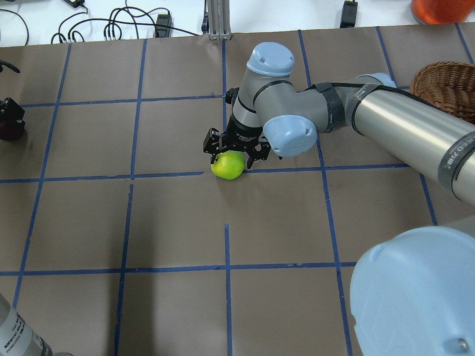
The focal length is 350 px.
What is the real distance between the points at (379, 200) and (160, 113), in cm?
61.6
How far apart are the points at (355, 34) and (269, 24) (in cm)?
29.7
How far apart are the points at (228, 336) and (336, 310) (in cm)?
23.5
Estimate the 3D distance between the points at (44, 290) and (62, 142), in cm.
39.1
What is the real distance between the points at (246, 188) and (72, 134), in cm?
50.4
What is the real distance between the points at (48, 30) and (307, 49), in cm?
90.9
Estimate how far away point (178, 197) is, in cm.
86.4
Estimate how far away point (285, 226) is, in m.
0.82
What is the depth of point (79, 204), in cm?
86.9
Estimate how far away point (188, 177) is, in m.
0.88
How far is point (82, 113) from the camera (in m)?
0.99
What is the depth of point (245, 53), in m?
1.04
